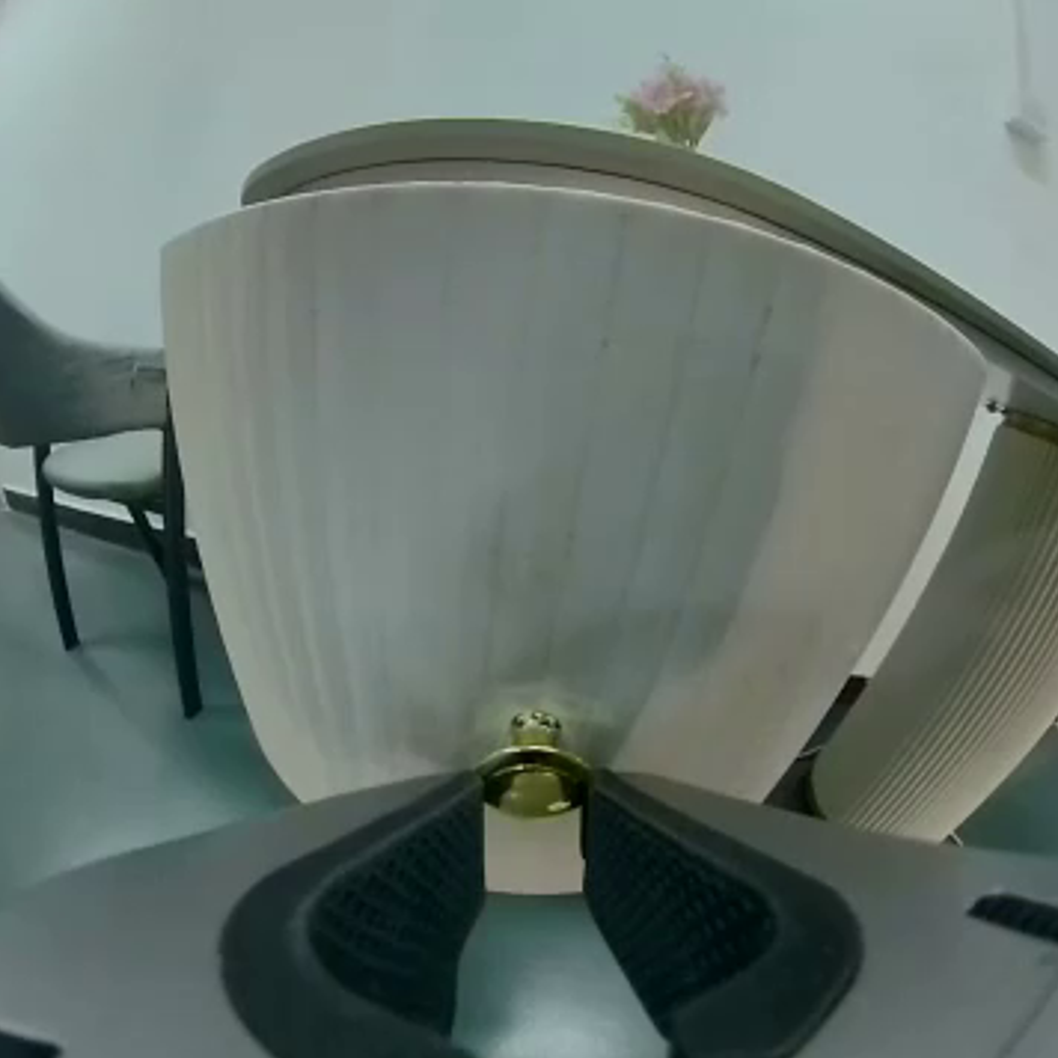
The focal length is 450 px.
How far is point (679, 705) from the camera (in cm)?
10.9
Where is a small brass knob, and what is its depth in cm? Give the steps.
Location: (533, 771)
Opposite edges: (482, 763), (583, 763)
Size in pixels = 583 − 482 = 101 px
True size ≈ 2.4 cm
Distance = focal length × true size / size in pixels = 450 × 2.4 / 101 = 10.7 cm
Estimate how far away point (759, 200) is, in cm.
15.8
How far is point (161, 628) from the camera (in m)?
0.928
